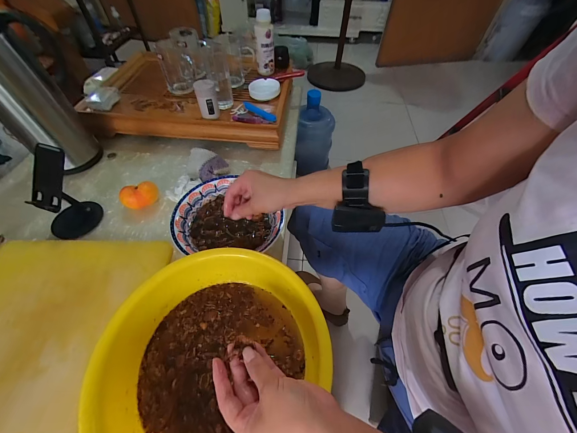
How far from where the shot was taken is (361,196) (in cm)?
35.2

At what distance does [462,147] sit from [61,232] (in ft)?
2.335

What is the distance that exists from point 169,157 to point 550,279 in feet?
2.348

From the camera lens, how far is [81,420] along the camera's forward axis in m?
0.257

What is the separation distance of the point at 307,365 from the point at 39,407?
14.29 inches

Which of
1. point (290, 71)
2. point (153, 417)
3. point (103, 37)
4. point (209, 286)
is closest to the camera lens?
point (153, 417)

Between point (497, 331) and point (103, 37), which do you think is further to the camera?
point (103, 37)

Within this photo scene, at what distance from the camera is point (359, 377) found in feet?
2.429

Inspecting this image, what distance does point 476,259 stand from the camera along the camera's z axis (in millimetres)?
224

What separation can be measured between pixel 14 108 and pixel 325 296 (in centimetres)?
84.7

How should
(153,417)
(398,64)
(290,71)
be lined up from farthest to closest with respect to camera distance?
(398,64)
(290,71)
(153,417)

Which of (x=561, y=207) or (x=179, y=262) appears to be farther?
(x=179, y=262)

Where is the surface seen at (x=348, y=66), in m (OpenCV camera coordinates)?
(0.489, -1.221, 2.043)

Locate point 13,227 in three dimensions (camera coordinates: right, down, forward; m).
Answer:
(-0.553, 0.022, 0.506)

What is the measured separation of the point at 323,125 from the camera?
1.068m

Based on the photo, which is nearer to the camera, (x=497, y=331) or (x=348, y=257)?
(x=497, y=331)

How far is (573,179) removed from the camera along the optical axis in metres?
0.170

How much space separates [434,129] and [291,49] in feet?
3.984

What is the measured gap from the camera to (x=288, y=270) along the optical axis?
0.362 metres

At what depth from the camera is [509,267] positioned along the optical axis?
7.50 inches

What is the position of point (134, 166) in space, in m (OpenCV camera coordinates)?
(-0.387, -0.126, 0.632)

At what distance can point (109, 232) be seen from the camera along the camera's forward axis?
1.696 ft

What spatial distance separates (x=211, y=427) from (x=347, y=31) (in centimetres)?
263.6
